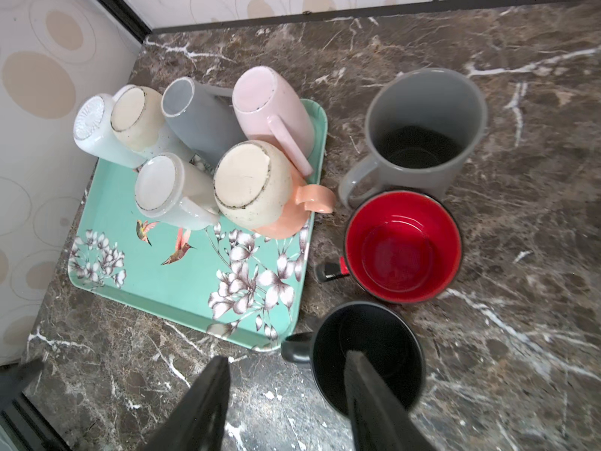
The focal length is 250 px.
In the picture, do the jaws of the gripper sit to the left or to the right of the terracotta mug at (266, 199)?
right
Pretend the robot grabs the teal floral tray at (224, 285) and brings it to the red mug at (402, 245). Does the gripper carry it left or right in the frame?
right
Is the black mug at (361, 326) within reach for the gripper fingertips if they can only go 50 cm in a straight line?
yes
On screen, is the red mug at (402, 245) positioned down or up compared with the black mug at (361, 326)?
up
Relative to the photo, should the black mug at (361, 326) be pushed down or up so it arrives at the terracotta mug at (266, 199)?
up
